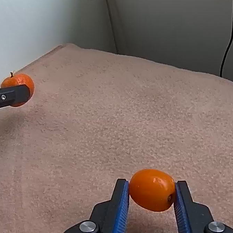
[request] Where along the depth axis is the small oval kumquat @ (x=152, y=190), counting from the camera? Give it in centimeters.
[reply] 10.7 centimetres
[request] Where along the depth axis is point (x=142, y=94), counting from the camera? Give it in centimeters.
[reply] 22.4 centimetres
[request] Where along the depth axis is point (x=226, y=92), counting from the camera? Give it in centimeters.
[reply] 19.7 centimetres
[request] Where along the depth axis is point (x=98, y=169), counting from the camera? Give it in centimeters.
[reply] 16.8 centimetres
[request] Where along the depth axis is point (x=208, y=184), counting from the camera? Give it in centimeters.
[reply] 13.5 centimetres
